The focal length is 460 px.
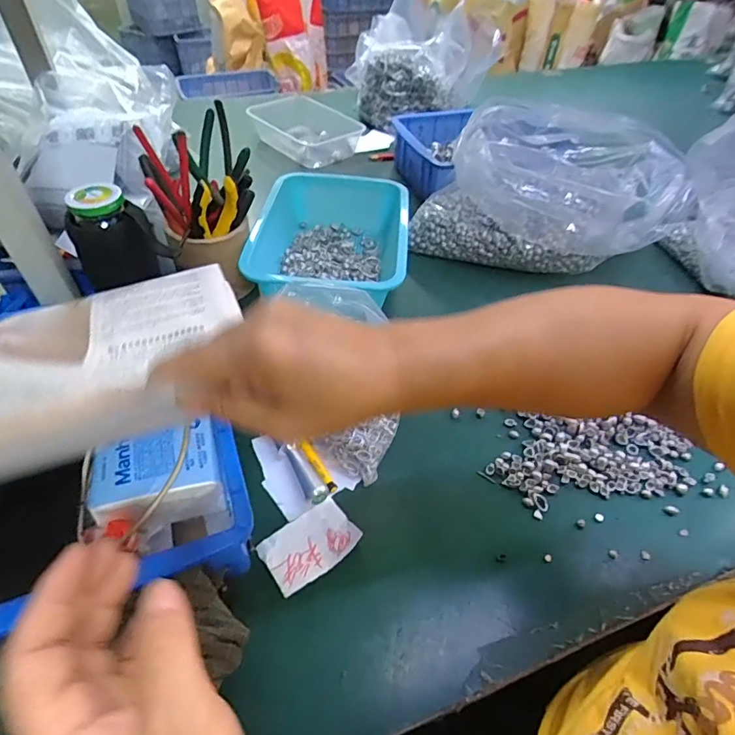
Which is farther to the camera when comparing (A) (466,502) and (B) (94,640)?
(A) (466,502)

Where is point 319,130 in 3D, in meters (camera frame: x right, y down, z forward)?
(-0.100, -0.493, 0.955)

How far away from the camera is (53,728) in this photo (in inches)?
6.14

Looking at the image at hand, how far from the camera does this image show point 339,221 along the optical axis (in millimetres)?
705

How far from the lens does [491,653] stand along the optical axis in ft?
1.099

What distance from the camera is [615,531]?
399 millimetres

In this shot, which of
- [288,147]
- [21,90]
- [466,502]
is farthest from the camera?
[288,147]

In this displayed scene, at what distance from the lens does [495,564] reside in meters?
0.379

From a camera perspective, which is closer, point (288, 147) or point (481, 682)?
point (481, 682)

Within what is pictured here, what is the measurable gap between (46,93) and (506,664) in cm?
79.6

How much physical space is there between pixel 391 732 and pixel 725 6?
226.3 cm

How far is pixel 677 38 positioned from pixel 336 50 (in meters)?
1.423

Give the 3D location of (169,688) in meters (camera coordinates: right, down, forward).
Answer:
(-0.071, 0.115, 0.164)

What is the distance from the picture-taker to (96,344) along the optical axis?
0.357 m

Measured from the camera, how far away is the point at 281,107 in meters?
0.931

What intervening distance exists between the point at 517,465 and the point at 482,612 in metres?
0.138

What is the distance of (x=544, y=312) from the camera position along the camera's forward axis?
267 millimetres

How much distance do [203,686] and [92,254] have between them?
16.70 inches

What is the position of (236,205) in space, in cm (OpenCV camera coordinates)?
(-14.8, -18.3, 51.9)

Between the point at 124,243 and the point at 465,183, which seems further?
the point at 465,183

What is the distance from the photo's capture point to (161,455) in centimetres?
33.3

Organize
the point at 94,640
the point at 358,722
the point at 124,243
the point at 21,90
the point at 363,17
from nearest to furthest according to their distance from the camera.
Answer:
the point at 94,640
the point at 358,722
the point at 124,243
the point at 21,90
the point at 363,17
